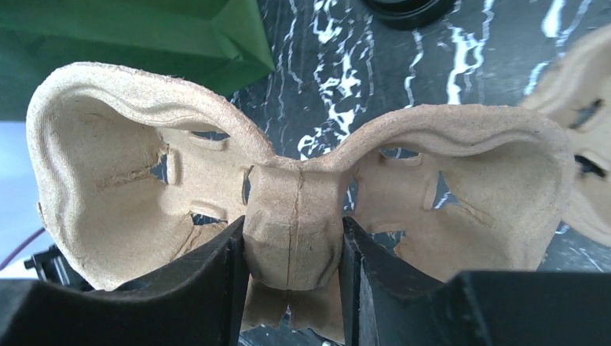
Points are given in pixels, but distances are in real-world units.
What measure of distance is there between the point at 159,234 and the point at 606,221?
23.4 centimetres

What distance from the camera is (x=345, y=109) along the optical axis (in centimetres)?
32.9

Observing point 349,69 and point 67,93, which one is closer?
point 67,93

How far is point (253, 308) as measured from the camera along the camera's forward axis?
0.429 ft

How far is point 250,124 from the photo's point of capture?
0.357 feet

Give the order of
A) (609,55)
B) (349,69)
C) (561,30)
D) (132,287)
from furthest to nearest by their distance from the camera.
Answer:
(349,69) → (561,30) → (609,55) → (132,287)

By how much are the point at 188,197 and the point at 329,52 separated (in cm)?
22.7

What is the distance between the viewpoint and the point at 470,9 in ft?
0.844

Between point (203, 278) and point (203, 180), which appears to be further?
point (203, 180)

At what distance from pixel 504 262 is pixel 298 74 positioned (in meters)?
0.274

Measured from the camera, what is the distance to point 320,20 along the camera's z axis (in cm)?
33.2

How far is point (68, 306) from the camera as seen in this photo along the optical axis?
0.039 meters

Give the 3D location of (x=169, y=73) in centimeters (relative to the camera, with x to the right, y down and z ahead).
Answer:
(-12.2, -8.9, 30.8)

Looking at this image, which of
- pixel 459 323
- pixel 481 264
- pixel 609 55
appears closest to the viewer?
pixel 459 323

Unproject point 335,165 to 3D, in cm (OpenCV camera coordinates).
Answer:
(1.0, -0.3, 11.1)

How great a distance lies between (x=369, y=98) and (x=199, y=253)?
250 millimetres

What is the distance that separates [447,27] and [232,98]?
0.249 m

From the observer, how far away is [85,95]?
117 mm

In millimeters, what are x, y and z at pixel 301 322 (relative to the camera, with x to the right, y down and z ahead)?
(-2, 59, 133)

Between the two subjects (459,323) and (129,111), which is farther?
(129,111)

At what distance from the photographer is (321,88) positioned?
34.1 centimetres

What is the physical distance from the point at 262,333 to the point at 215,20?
37.2cm

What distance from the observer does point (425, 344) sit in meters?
0.047
